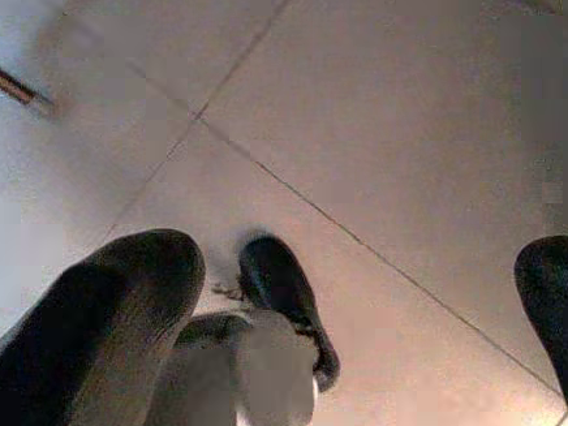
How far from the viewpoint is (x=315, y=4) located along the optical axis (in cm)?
62.6

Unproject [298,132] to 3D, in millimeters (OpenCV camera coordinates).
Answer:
(18, -96, 625)

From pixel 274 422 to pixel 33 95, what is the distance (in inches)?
21.24

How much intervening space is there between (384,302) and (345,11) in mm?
350

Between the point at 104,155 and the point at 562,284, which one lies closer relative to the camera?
the point at 562,284

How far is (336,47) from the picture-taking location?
2.041 ft

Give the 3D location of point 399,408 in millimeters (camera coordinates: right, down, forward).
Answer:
(135, 227, 613)

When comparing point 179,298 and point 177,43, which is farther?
point 177,43

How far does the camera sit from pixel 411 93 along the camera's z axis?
611 millimetres

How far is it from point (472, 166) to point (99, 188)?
1.467ft

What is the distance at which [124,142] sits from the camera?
0.650m

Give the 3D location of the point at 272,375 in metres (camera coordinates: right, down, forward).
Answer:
(-0.006, 0.091, 0.298)

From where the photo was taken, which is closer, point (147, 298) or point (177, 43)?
point (147, 298)

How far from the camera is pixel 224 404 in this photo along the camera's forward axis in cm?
24.0

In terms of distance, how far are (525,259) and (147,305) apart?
0.068 metres

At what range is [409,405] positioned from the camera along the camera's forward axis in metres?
0.611

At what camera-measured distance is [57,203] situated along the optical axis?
66.2 centimetres

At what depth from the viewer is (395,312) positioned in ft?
2.009

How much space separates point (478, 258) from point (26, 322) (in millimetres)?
592

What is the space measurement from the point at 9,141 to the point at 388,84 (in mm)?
470

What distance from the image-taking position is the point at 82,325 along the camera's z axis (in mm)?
67
